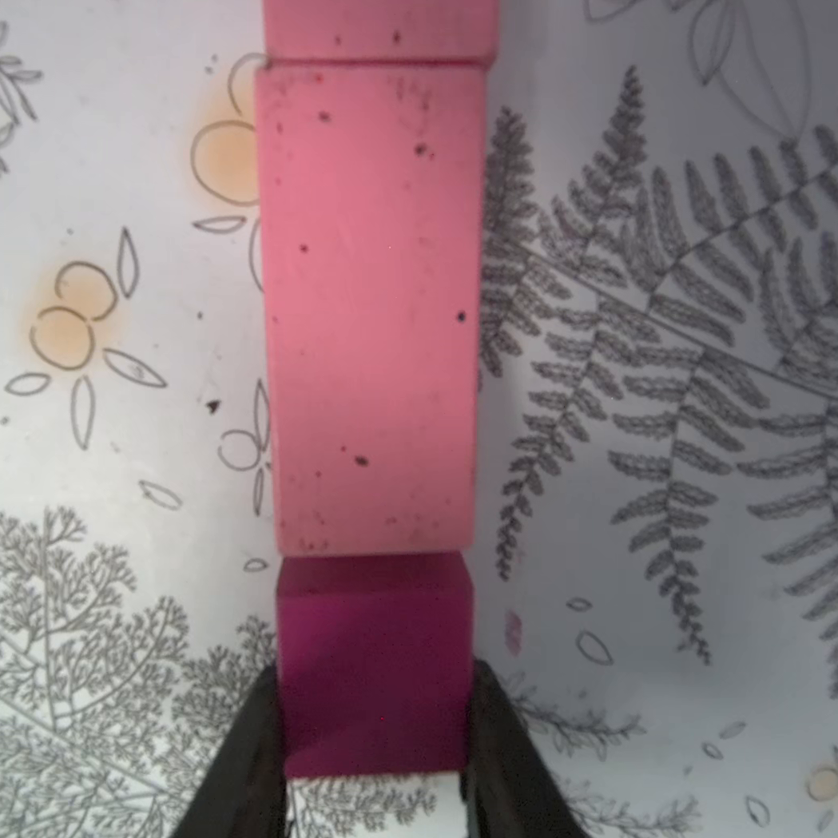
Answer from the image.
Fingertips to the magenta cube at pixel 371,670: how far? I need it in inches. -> 0.7
